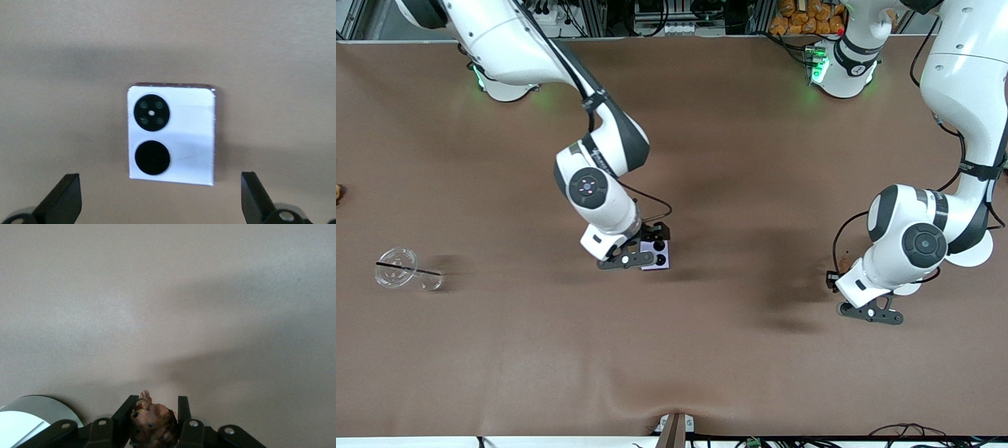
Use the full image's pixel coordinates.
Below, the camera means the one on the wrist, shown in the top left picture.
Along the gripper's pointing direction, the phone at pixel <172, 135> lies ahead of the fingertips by 6.4 cm.
